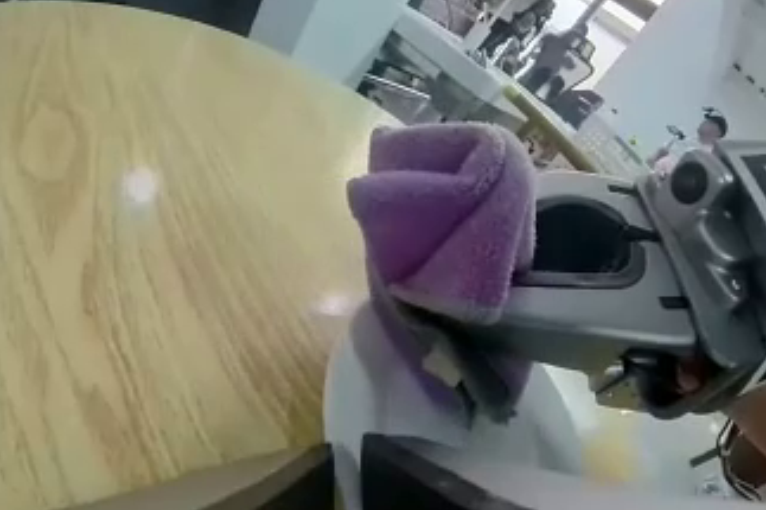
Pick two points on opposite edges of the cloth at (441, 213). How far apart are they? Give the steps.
Physical size ≈ 6.2 cm
Opposite edges: (441, 124), (441, 314)
Size in pixels = 314 − 124 = 190 px
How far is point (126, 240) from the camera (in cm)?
11.9
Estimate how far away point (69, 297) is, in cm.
9.5
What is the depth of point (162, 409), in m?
0.092
